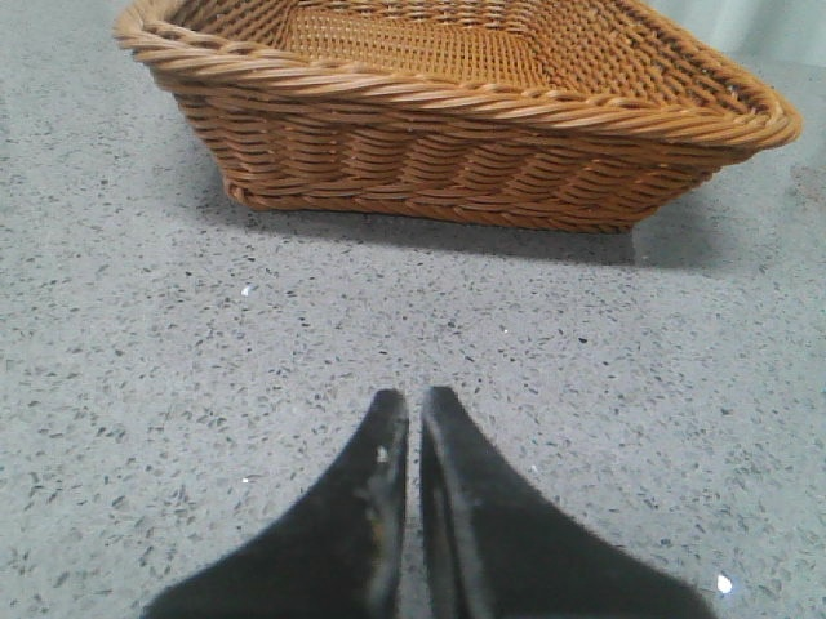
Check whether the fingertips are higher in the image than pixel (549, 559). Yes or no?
yes
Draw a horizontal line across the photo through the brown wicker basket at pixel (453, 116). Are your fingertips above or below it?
below
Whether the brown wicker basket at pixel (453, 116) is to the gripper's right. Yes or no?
yes
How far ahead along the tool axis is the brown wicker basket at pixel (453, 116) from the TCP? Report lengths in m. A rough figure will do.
roughly 0.11 metres
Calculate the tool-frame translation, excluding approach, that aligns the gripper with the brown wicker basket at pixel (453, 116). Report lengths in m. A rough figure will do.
0.01 metres right; 0.05 metres up
